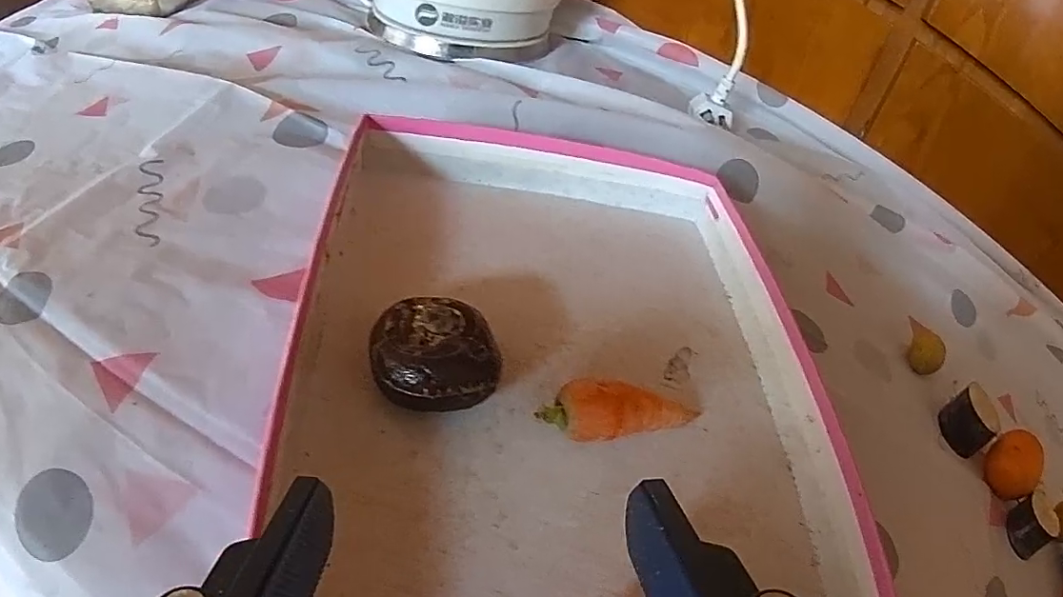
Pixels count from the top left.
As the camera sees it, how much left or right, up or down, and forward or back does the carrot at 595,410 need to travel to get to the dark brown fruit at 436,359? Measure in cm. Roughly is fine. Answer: 5 cm to the left, 2 cm up and 0 cm back
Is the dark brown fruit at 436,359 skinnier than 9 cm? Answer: yes
